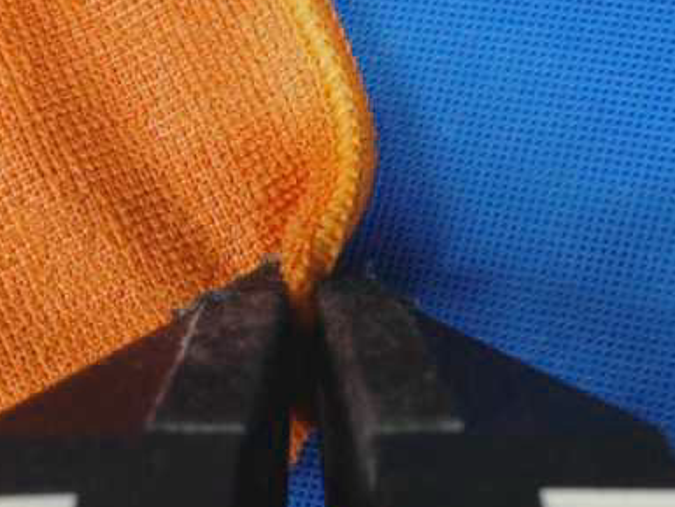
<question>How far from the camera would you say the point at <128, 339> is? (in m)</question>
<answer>0.160 meters</answer>
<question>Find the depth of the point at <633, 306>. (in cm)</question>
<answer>16.9 centimeters</answer>
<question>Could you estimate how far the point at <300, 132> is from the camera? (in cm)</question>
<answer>16.4 centimeters</answer>
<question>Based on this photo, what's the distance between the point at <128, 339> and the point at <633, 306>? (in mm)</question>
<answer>74 millimeters</answer>
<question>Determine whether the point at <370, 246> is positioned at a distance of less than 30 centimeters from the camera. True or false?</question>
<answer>true</answer>
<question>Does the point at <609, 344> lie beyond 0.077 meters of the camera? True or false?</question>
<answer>true</answer>
